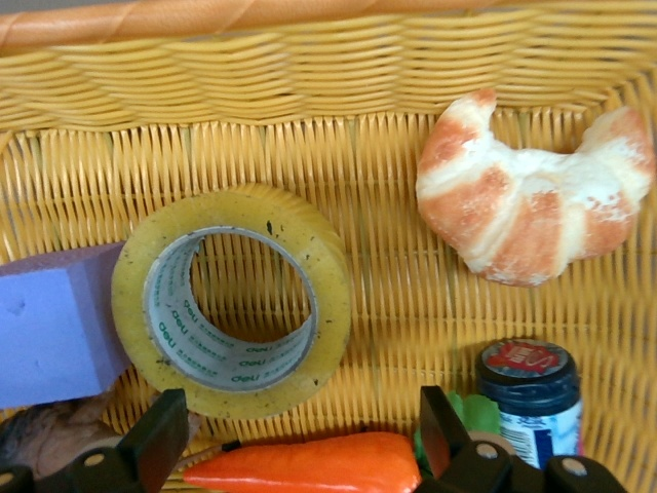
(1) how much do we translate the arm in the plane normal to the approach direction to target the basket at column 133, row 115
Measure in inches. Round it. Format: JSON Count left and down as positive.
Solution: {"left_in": 3, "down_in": -5}
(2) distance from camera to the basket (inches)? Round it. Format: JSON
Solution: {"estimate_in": 8}
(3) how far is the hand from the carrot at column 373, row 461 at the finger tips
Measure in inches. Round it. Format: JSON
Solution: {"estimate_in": 3}
